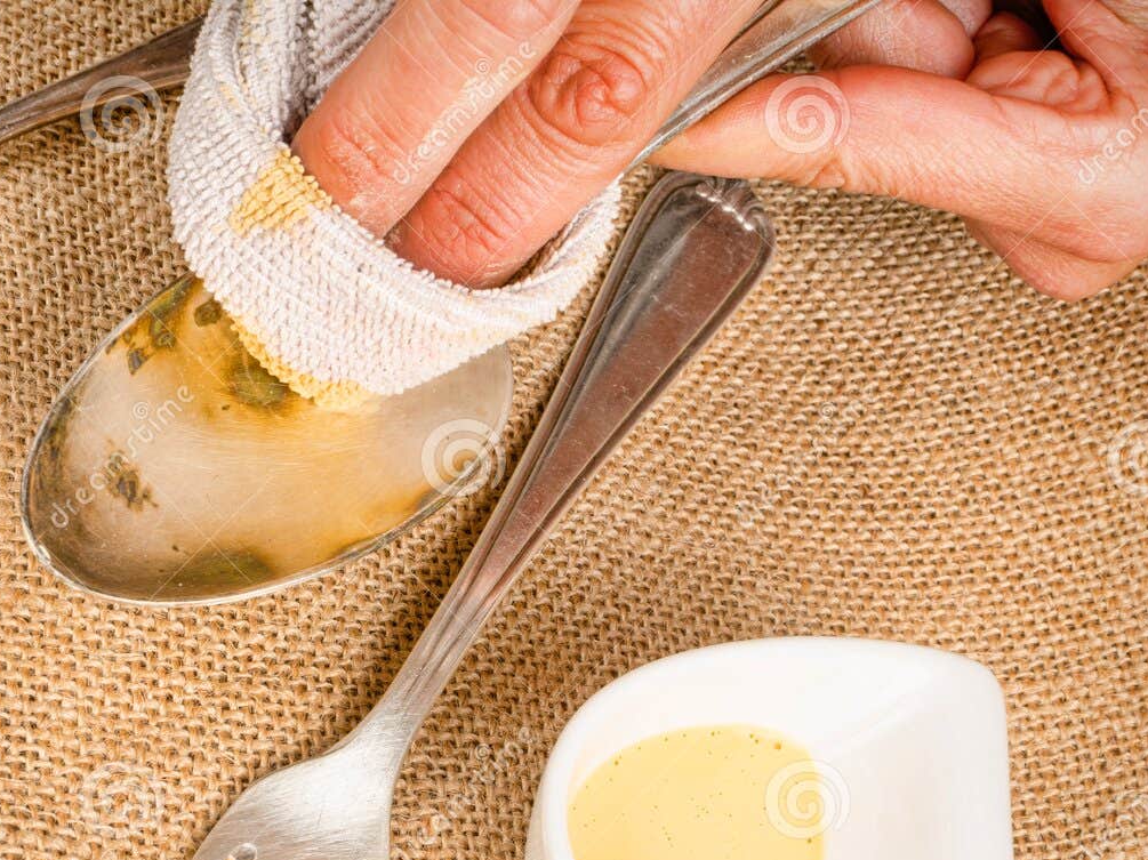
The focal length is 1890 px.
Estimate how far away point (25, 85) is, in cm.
35.3
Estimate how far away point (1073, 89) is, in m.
0.34
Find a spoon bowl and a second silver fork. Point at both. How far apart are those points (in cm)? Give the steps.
Spoon bowl: pixel (238, 460), depth ≈ 31.5 cm
Second silver fork: pixel (354, 780), depth ≈ 31.1 cm
Gap across the image ≈ 5.6 cm
Depth gap = 31.5 − 31.1 = 0.4 cm
Straight-line distance = √(gap across the image² + depth gap²) = √(5.6² + 0.4²) = 5.6 cm
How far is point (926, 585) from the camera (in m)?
0.35
